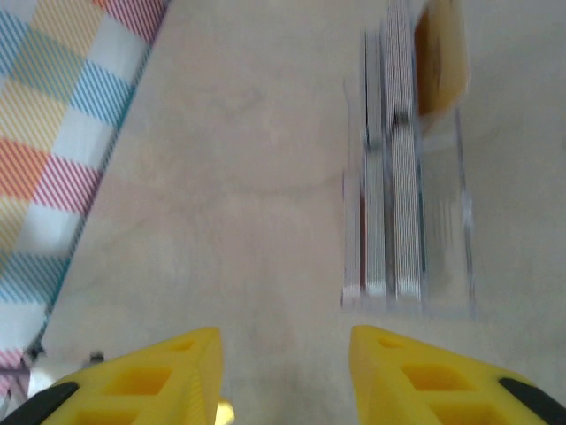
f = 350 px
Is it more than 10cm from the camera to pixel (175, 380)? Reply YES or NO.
NO
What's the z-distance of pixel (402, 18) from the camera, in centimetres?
It's roughly 20.8cm from the lens.
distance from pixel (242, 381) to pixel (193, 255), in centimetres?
15.5cm
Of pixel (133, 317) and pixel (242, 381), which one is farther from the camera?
Pixel (133, 317) sits farther back.
